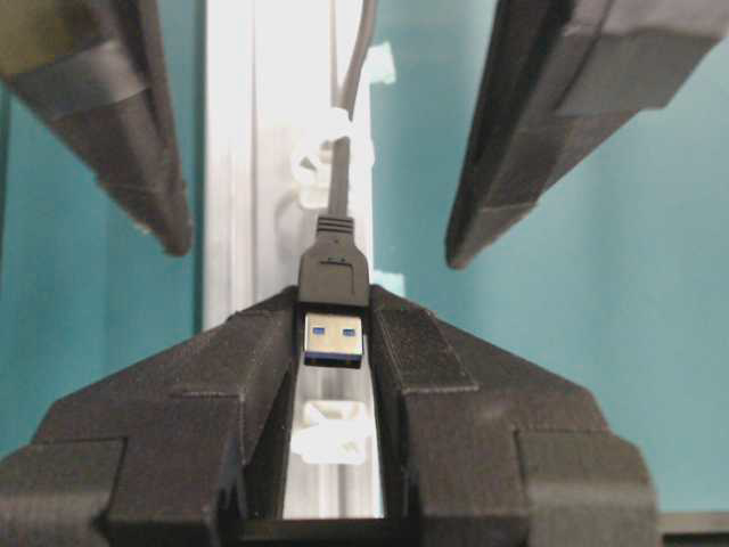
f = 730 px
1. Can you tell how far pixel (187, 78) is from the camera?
In this image, the depth of pixel (187, 78) is roughly 29.8 centimetres.
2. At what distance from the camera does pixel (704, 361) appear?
Seen from the camera, pixel (704, 361) lies at a depth of 27.9 centimetres.
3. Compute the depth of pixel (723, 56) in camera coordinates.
The image puts pixel (723, 56) at a depth of 29.8 centimetres.
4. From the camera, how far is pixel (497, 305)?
The scene depth at pixel (497, 305) is 28.3 centimetres.
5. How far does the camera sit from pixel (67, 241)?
Pixel (67, 241) sits 28.7 centimetres from the camera.
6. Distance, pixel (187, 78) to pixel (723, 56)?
The direct distance between pixel (187, 78) and pixel (723, 56) works out to 22.2 centimetres.
